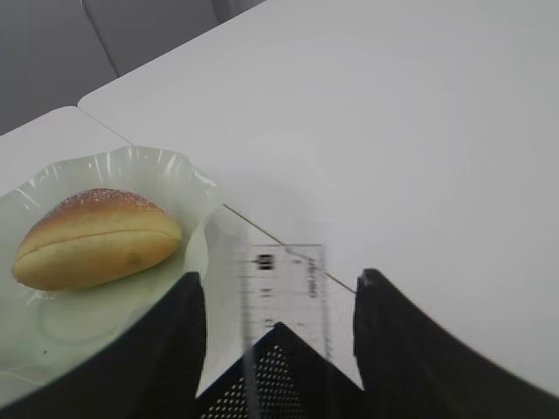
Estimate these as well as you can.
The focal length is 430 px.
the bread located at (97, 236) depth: 29.9cm
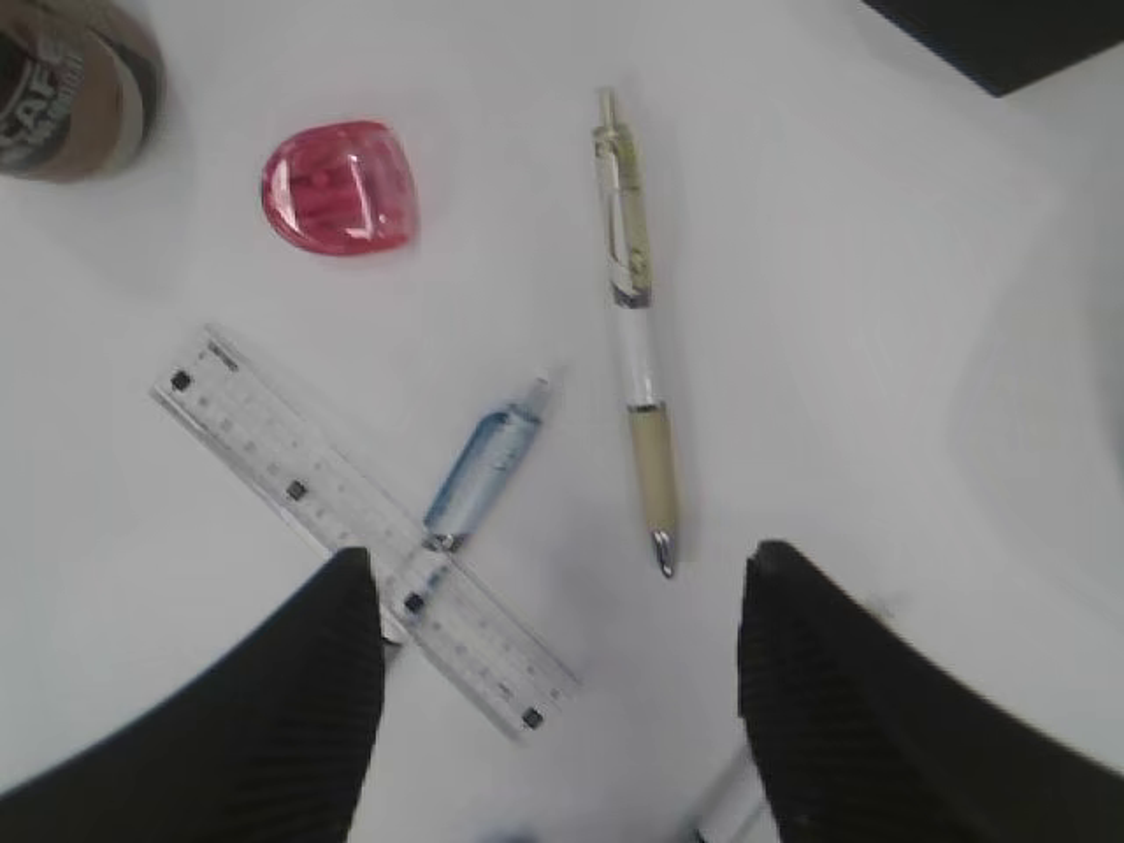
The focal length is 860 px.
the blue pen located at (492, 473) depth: 26.9cm
